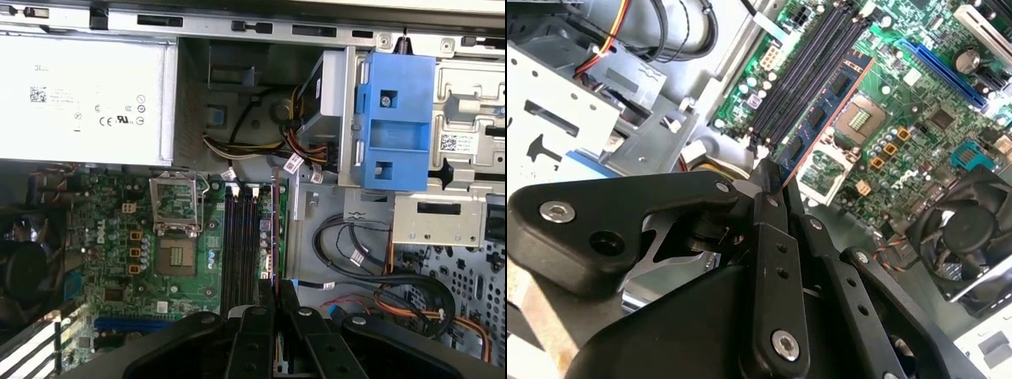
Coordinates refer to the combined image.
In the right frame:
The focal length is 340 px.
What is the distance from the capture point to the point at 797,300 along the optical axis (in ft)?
0.246

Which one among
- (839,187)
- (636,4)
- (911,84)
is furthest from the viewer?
(839,187)

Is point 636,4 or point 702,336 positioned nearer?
point 702,336

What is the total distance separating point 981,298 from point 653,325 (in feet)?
0.898

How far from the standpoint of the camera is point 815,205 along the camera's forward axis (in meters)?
0.349

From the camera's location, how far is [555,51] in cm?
24.7

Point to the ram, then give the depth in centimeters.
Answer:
[828,107], 13.7 centimeters

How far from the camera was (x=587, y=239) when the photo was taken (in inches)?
2.67

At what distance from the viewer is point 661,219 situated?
0.091 meters

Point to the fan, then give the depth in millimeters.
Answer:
(973, 234), 265 millimeters

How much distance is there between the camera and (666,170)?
0.217 m

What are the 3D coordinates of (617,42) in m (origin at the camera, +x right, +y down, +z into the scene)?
(-0.108, -0.112, 0.254)

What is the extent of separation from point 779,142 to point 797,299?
26.9cm

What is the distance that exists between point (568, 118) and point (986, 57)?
336 millimetres

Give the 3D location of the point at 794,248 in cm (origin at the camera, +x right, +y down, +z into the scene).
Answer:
(1.0, 1.7, 9.5)

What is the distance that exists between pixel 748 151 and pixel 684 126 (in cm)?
8.1

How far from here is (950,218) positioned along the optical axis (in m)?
0.293

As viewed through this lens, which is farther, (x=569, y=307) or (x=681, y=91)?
(x=681, y=91)

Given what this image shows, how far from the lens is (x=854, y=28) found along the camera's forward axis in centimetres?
28.3
